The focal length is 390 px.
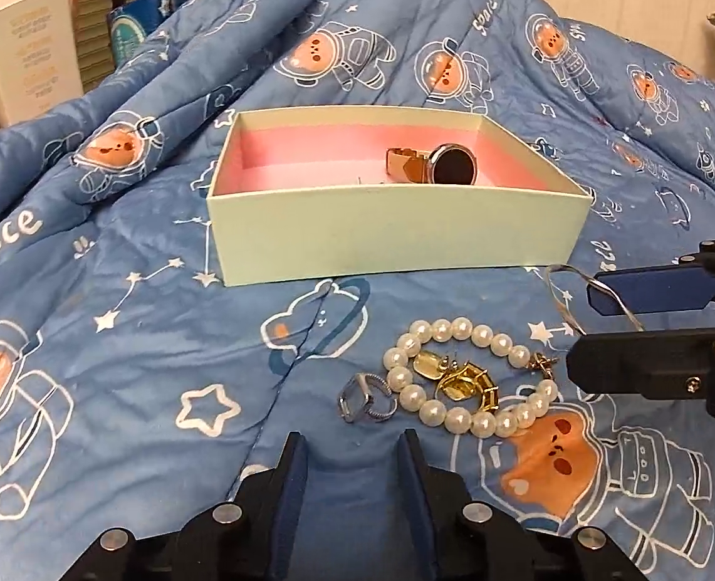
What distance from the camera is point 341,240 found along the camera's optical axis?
0.175m

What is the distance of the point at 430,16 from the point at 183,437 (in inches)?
16.93

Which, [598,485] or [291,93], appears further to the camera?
[291,93]

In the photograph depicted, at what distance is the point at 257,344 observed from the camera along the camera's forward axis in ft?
0.492

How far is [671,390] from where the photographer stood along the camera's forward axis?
7.2 cm

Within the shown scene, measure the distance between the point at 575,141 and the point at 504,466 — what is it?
0.443 meters

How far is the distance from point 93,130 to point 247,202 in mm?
204

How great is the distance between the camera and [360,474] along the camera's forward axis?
0.110 m

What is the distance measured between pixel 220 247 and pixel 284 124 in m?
0.149

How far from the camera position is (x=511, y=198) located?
17.4 centimetres

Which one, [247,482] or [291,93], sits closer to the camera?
[247,482]

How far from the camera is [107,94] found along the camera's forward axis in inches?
9.63

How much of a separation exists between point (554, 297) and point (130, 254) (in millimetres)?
232

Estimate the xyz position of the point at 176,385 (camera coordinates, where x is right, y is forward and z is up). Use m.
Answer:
(-0.067, 0.128, -0.034)

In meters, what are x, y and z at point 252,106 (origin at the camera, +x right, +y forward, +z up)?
(-0.090, 0.304, 0.165)

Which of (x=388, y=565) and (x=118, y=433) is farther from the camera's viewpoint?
(x=118, y=433)

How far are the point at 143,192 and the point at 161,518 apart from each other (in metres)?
0.231

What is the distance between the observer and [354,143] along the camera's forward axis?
29.0 centimetres

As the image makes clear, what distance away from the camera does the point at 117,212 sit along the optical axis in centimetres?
22.4

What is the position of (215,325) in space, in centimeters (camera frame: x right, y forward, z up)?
(-6.0, 15.5, -1.4)

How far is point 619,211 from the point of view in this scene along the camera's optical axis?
0.280 m

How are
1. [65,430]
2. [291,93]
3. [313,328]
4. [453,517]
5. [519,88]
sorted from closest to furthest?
[453,517]
[65,430]
[313,328]
[291,93]
[519,88]

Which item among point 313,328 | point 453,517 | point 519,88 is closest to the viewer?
point 453,517
